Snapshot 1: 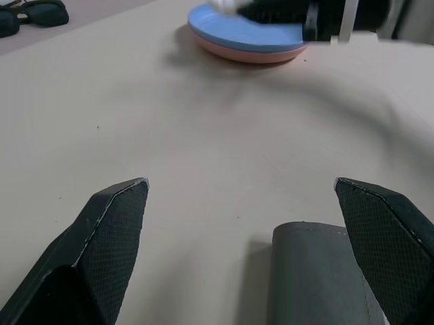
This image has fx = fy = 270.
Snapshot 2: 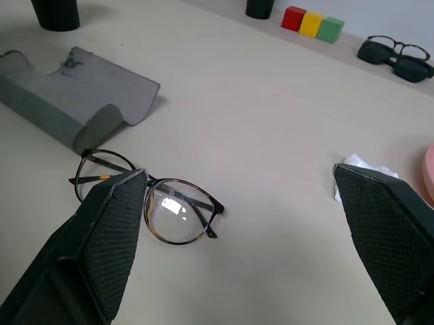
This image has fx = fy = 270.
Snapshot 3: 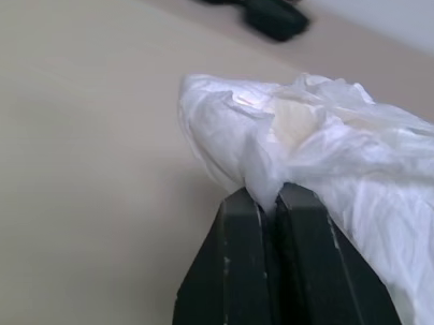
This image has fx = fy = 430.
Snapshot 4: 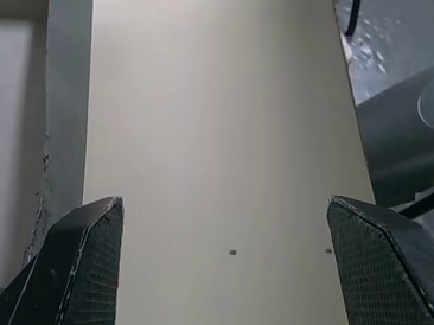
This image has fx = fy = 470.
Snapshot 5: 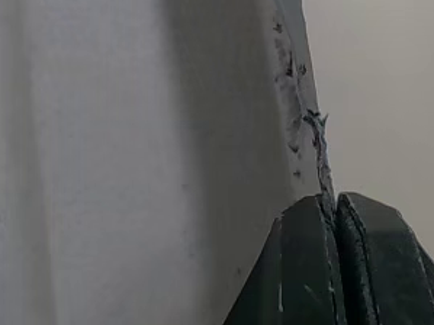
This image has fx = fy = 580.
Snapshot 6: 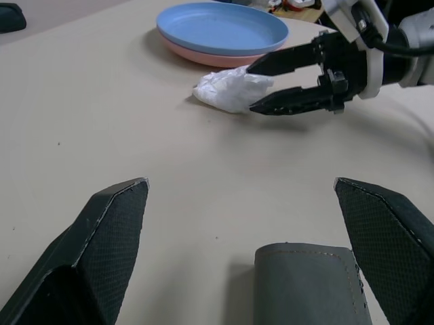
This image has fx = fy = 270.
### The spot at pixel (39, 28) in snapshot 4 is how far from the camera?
Close to 9.0 inches.

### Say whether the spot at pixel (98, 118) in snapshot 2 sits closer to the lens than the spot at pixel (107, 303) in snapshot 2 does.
No

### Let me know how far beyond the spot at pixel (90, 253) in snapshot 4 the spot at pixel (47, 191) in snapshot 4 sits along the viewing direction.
Looks like 3.1 inches.

